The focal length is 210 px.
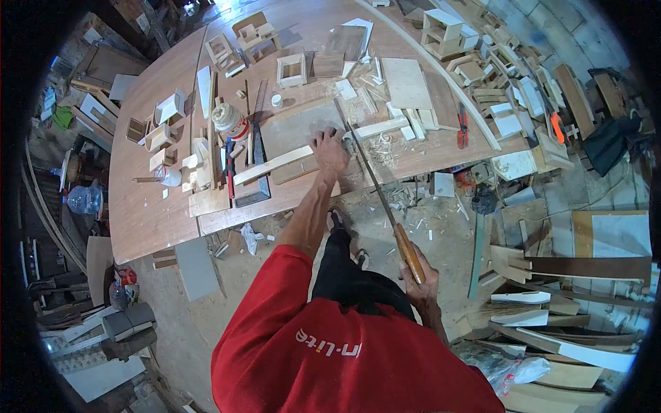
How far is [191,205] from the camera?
0.579m

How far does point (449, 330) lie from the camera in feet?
4.247

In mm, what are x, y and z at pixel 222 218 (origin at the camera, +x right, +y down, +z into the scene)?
(-367, 16, 576)

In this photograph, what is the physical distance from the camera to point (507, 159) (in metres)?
0.549

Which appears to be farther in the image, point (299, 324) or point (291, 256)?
point (291, 256)

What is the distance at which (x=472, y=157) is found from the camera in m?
0.561

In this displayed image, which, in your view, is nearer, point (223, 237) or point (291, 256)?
point (291, 256)

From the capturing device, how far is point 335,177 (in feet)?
1.563

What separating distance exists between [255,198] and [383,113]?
449 millimetres

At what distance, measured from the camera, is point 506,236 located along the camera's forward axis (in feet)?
4.270

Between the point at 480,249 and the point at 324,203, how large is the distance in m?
1.377

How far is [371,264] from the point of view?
1.313 metres

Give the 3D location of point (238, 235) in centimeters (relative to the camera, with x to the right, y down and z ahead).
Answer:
(-72.4, 15.2, 135.0)

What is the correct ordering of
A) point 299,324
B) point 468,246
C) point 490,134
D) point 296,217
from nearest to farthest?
1. point 299,324
2. point 296,217
3. point 490,134
4. point 468,246

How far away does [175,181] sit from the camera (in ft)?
1.917

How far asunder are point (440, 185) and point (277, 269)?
1210mm

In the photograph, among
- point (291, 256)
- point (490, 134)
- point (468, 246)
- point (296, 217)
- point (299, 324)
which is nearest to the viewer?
point (299, 324)

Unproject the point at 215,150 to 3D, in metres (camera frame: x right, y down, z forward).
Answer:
(-0.407, -0.205, 0.572)

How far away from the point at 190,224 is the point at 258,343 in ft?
1.945

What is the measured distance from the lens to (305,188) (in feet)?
1.885

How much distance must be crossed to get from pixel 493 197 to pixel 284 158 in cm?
143.6

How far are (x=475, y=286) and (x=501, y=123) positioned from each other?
4.094 feet

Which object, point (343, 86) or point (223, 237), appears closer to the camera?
point (343, 86)
